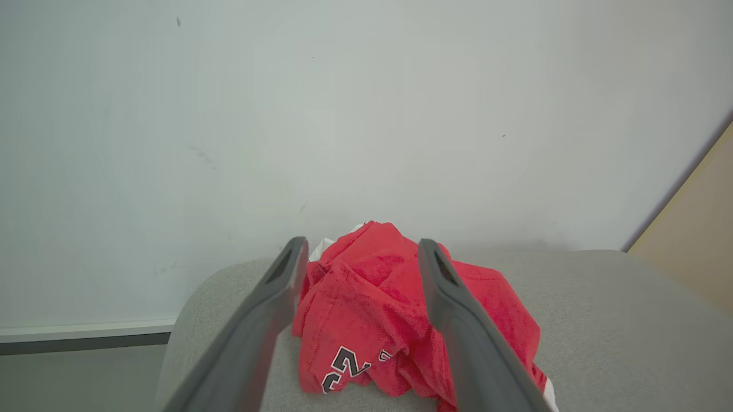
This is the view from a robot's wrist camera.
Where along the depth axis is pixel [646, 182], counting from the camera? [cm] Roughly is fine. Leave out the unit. 77
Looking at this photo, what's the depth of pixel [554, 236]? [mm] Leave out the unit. 785
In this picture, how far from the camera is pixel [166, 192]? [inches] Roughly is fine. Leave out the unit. 17
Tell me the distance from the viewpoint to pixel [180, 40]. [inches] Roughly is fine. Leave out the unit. 13
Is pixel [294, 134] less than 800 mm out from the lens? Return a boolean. true
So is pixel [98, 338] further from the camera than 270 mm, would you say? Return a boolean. true
